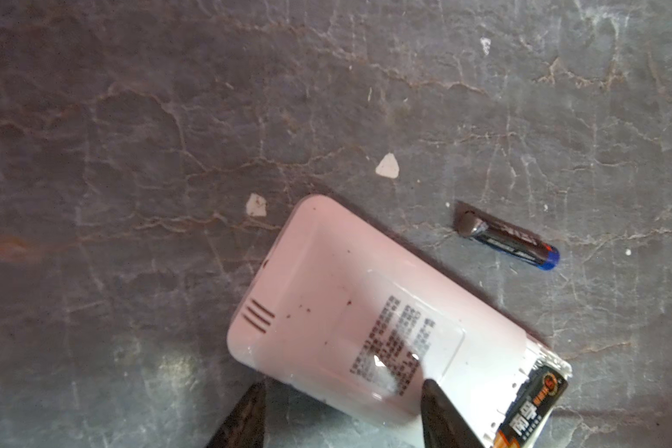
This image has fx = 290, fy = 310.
On the wrist cam picture, the white remote control located at column 357, row 298 is away from where the fingers aim, vertically, by 30 millimeters up.
In the gripper's camera frame, the direction toward the loose battery located at column 508, row 242 is up.
For the fingertips to be even with the loose battery located at column 508, row 242, the arm must advance 35 millimeters.
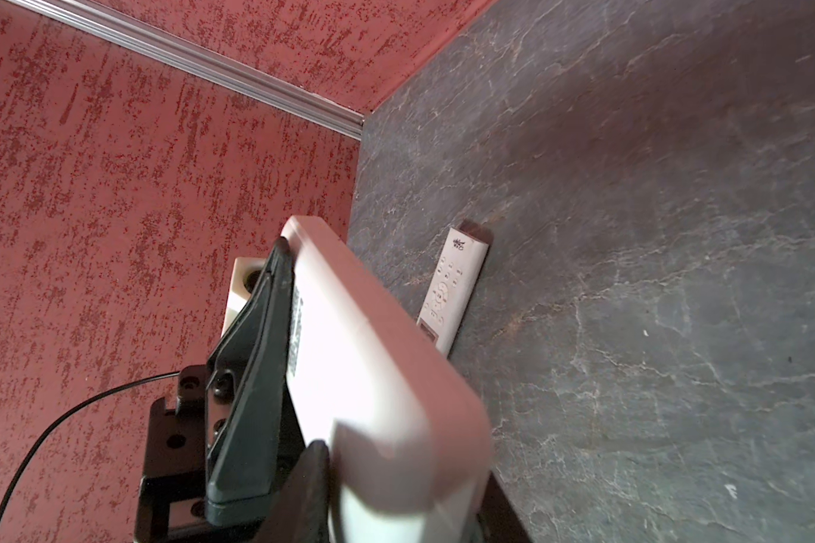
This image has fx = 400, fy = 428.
For the fingertips to be even with the remote control located at column 452, row 284, the arm must advance 274 millimeters.
